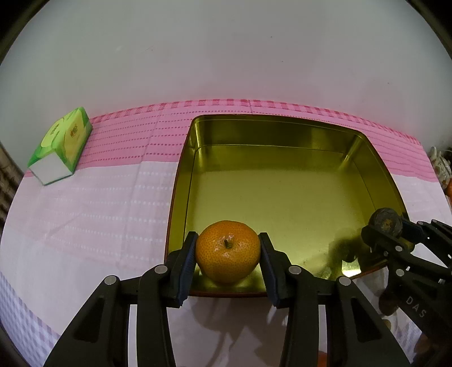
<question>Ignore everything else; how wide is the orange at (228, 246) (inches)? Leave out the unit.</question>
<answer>1.5</answer>
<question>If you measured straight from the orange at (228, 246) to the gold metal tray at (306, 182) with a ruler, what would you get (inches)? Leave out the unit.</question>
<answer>5.6</answer>
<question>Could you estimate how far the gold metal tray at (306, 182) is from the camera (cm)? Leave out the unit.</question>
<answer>19.0</answer>
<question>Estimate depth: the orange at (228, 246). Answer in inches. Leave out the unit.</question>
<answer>3.7</answer>
